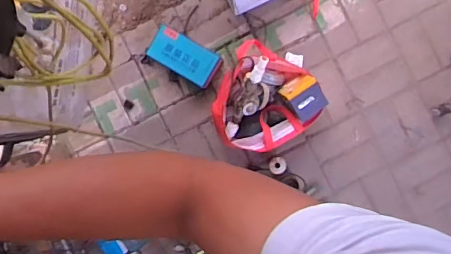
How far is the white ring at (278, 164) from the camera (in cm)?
145.0
